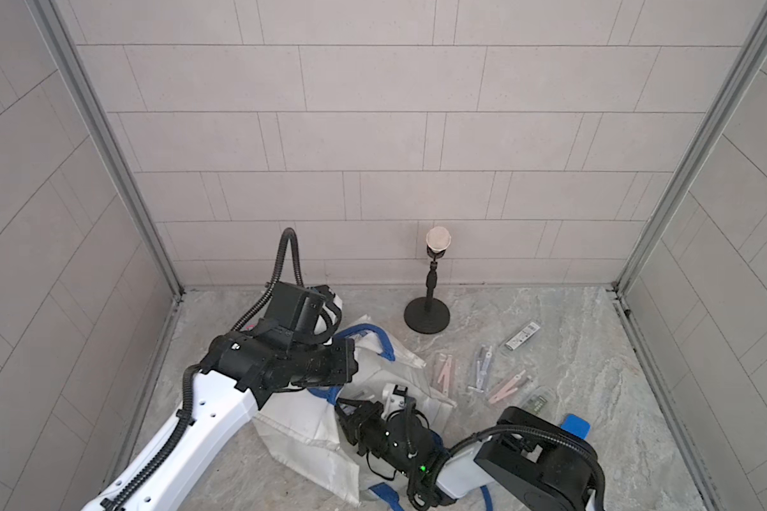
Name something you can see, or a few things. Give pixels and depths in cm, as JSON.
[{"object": "pink compass in clear case", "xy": [505, 391], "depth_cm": 101.6}, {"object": "black stand with pink ball", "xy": [429, 314], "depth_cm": 115.2}]
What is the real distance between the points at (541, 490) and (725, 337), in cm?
63.9
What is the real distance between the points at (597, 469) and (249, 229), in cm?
91.2
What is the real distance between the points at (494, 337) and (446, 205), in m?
0.33
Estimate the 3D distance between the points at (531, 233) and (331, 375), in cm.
71.1
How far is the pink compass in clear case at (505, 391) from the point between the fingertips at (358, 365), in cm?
40.5
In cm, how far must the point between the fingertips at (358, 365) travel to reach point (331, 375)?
10.1
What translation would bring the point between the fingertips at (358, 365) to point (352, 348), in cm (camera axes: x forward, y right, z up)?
-9.5, -0.5, 3.3
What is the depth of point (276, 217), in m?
1.10
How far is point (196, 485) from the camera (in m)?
0.47
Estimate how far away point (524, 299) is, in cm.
120.8
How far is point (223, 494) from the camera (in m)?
0.87
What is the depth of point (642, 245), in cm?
114.5
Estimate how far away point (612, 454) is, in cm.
93.0
